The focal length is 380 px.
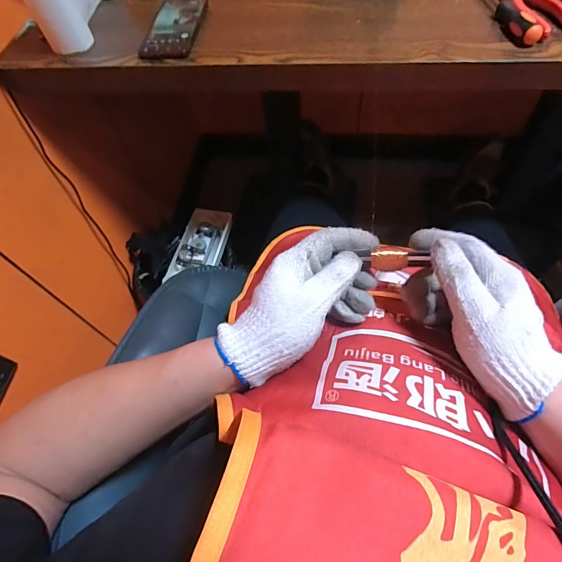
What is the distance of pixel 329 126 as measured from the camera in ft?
4.244

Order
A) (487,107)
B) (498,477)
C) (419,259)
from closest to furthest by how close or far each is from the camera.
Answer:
(498,477) < (419,259) < (487,107)

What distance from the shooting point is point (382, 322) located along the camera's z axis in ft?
1.162

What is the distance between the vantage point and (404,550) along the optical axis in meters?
0.173

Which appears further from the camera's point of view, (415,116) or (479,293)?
(415,116)

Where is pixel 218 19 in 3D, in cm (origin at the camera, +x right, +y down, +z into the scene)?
(-9.2, -39.1, 56.4)

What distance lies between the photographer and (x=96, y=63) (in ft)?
1.808

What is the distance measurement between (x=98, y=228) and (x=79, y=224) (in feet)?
0.165

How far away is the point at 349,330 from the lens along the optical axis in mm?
353

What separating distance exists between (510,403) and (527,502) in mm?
74

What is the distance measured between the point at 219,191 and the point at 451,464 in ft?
4.228

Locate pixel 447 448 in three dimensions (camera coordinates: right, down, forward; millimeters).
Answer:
(106, 106, 236)

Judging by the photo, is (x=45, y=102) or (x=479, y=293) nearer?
(x=479, y=293)

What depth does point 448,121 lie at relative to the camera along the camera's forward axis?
117.6cm

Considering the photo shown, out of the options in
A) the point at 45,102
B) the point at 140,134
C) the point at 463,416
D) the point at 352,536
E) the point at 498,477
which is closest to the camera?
the point at 352,536

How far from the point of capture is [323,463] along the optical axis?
7.61 inches

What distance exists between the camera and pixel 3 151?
0.590 metres

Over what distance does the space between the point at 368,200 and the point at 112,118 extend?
2.522 feet

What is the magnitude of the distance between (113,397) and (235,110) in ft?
3.706

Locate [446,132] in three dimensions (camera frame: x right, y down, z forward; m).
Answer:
(0.538, -0.481, 1.198)

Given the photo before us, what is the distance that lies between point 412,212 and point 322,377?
0.988 m

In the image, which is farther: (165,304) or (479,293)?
(165,304)

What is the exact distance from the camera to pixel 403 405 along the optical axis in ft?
0.854
